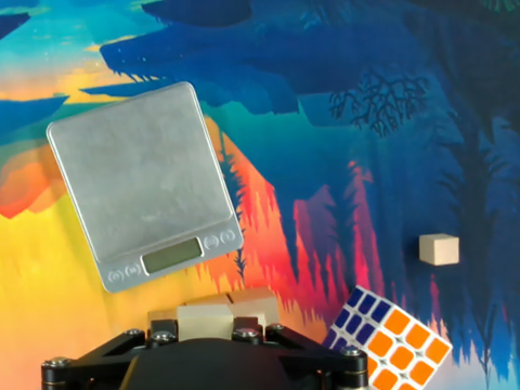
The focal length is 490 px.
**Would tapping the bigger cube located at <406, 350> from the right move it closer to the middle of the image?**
yes

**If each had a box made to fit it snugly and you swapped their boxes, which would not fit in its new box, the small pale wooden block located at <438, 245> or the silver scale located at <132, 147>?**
the silver scale

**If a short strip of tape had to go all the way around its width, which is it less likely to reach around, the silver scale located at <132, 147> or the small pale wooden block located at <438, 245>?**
the silver scale

